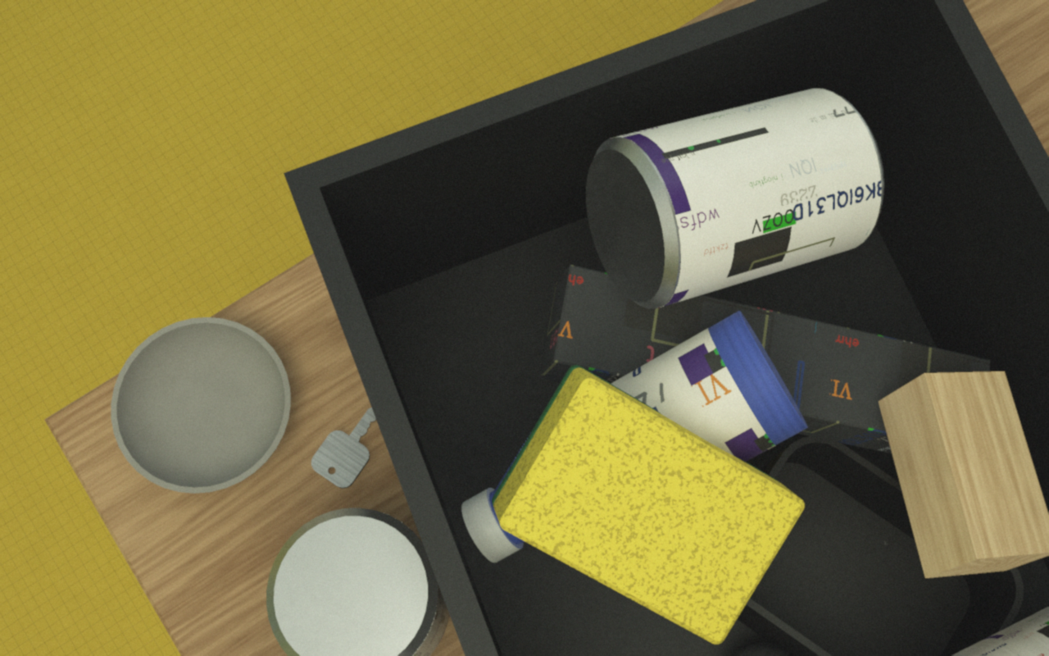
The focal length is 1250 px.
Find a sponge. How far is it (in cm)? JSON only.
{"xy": [645, 506], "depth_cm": 48.1}
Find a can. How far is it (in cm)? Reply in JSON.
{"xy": [733, 195], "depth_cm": 50.2}
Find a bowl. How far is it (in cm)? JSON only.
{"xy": [201, 405], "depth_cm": 66.4}
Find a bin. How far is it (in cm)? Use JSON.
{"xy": [865, 570], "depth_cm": 64.1}
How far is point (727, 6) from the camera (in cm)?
73.1
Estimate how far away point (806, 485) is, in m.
0.652
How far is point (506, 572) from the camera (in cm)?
64.3
